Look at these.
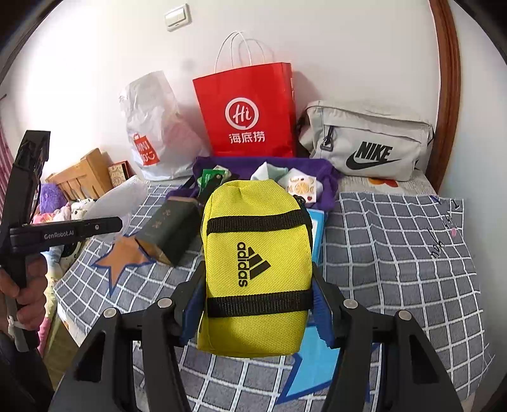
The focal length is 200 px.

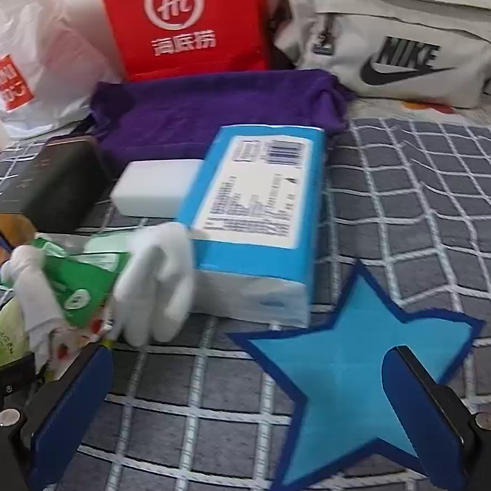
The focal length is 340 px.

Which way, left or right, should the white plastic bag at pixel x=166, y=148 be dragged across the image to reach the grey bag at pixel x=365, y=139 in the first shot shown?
right
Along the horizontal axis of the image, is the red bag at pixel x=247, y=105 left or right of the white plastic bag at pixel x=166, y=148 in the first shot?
right
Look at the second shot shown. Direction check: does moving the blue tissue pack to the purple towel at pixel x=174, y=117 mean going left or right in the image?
left
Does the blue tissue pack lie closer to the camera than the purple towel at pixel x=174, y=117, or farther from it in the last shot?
closer
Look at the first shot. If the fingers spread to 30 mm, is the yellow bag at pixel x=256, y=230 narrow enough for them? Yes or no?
no
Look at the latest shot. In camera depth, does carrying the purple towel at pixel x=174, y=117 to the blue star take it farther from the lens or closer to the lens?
closer
